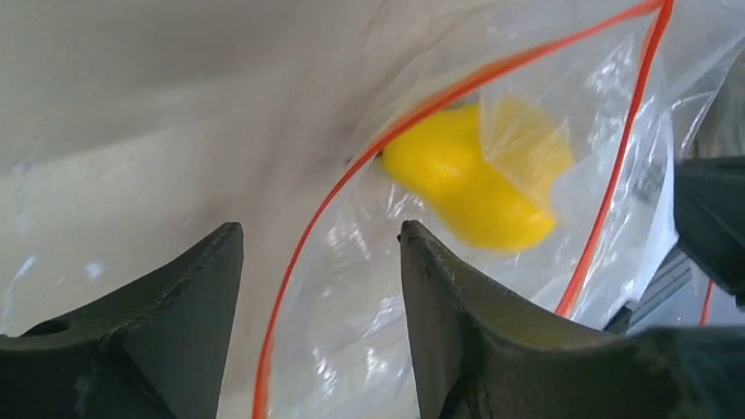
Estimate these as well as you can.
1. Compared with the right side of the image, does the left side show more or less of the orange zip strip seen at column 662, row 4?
Less
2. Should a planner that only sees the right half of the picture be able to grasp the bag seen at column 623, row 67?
Yes
